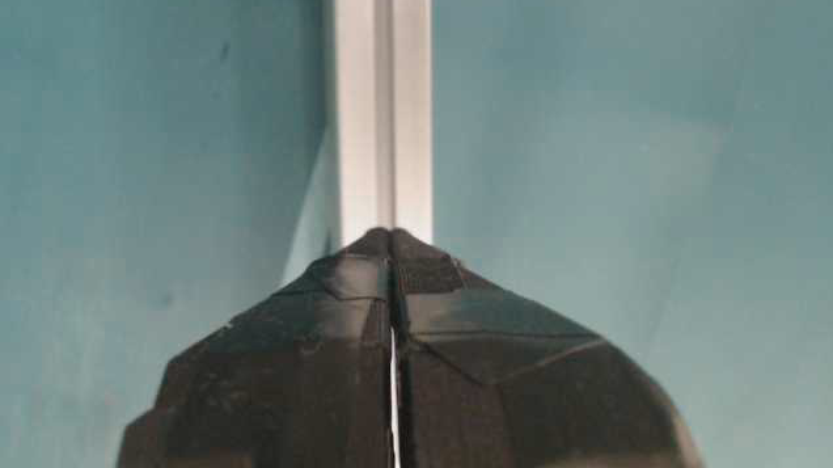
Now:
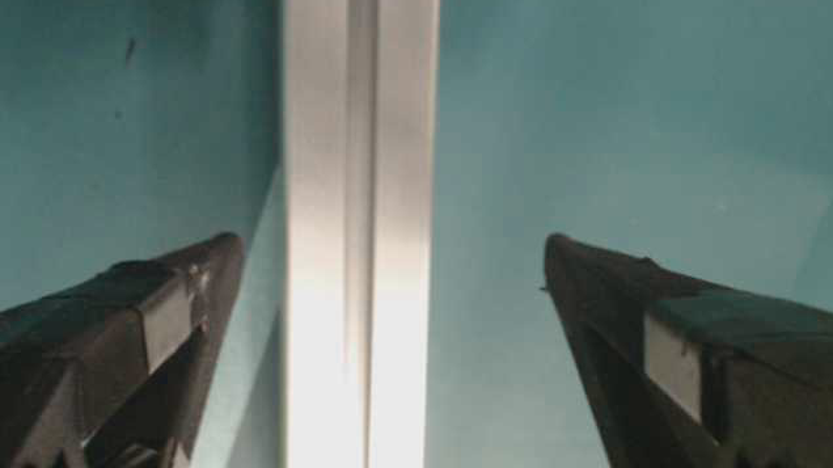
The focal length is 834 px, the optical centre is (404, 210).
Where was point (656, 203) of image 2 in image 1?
[594, 152]
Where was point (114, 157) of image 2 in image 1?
[214, 132]
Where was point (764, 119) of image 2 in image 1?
[668, 89]
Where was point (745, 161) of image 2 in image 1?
[657, 120]
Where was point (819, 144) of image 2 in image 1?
[710, 106]
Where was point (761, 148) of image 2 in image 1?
[667, 110]
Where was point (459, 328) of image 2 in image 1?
[457, 248]
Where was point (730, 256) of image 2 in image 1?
[651, 189]
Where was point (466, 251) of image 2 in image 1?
[460, 191]
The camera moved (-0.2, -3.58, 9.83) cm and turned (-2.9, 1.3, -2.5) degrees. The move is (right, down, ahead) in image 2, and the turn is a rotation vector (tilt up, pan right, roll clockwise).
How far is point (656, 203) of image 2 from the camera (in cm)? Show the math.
In image 1: (594, 152)
Lens distortion: small
Without the rotation = (594, 152) rotated by (2.9, -1.3, 2.5) degrees = (578, 118)
Shift in y = 118 - 203 = -85 px
Pixels from centre = 118 - 210 = -92 px
Depth = (focal length * move down - pixels from centre * move ahead) / shift = (834 * (-3.58) - (-92) * 9.83) / (-85) = (-2985.72 - (-904.36)) / (-85) = -2081.36 / (-85) = 24.5 cm
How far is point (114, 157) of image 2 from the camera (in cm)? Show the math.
In image 1: (214, 132)
Lens distortion: small
Without the rotation = (214, 132) rotated by (2.9, -1.3, 2.5) degrees = (197, 80)
Shift in x = 197 - 114 = 83 px
Pixels from centre = 197 - 404 = -207 px
Depth = (focal length * move right - pixels from centre * move ahead) / shift = (834 * (-0.2) - (-207) * 9.83) / 83 = (-166.8 - (-2034.81)) / 83 = 1868.01 / 83 = 22.5 cm
